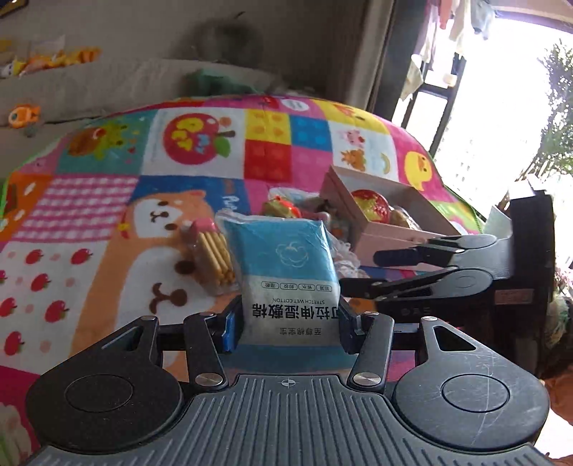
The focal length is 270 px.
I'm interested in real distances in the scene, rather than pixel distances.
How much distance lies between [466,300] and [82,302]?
0.328m

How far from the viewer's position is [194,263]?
283mm

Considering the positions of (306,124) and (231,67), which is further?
(231,67)

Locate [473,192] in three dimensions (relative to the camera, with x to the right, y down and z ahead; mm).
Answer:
(1858, -445, 2183)

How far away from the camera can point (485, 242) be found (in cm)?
20.9

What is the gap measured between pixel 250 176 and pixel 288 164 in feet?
0.285

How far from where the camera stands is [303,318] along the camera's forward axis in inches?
4.60

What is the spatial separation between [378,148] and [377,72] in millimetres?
504

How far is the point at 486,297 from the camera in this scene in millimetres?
136

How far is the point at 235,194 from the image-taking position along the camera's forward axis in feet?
1.435

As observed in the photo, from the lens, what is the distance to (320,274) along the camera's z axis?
0.417 feet

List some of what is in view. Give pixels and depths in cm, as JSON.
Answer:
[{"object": "play mat", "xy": [201, 136], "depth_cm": 48.6}]

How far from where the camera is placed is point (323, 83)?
113.1 cm

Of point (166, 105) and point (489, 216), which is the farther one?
point (489, 216)

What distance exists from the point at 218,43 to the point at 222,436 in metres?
1.381

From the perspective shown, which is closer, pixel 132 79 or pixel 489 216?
pixel 132 79

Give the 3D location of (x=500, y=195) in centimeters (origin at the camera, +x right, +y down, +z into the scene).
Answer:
(195.6, -38.2, 185.5)

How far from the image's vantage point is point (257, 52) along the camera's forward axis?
1.079 metres
